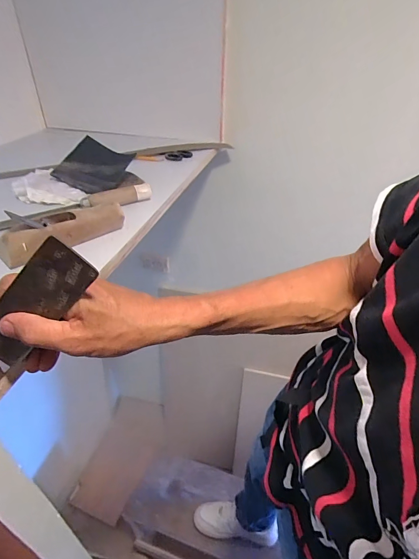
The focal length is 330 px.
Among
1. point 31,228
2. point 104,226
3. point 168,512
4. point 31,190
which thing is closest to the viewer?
point 31,228

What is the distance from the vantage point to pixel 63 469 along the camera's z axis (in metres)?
1.56

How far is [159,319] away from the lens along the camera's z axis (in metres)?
0.27

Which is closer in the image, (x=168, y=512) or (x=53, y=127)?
(x=53, y=127)

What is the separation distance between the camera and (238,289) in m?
0.32

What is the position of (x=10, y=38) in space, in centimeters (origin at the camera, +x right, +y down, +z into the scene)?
(-46.5, -56.3, 76.4)

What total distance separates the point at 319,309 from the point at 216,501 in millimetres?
1132

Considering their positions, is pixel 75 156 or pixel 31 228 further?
pixel 75 156

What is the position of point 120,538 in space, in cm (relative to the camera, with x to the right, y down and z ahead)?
(-40.0, 116.9, 147.8)

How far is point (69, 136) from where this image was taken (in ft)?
3.36

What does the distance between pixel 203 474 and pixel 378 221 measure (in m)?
1.27

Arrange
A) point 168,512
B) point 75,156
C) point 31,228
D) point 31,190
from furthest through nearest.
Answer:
point 168,512 → point 75,156 → point 31,190 → point 31,228

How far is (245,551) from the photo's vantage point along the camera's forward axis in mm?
1094

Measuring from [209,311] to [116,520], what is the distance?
5.637 ft

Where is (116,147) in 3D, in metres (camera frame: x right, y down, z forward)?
(-0.275, -0.389, 0.965)

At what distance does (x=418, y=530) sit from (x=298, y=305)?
19.5cm

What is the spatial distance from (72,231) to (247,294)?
0.28 meters

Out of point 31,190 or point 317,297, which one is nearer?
point 317,297

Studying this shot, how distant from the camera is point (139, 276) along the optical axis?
125.9 centimetres

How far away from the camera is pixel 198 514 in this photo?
113.1cm

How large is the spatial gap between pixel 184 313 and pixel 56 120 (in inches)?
38.22

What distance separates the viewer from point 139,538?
130.4 cm

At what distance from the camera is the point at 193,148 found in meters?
0.84
